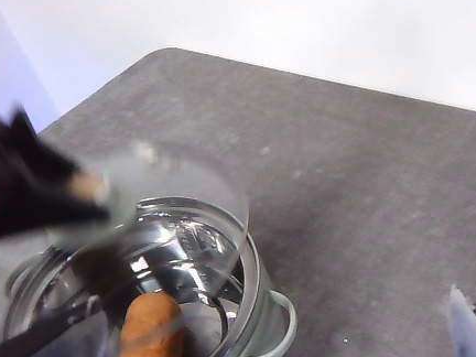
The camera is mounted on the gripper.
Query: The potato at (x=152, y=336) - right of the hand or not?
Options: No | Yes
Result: No
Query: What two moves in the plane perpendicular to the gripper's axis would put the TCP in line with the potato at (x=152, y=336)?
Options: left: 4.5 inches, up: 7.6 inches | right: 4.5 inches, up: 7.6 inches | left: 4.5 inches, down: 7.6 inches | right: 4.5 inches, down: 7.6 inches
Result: left: 4.5 inches, down: 7.6 inches
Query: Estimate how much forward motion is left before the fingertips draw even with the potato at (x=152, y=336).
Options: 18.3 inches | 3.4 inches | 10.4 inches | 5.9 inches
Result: 10.4 inches
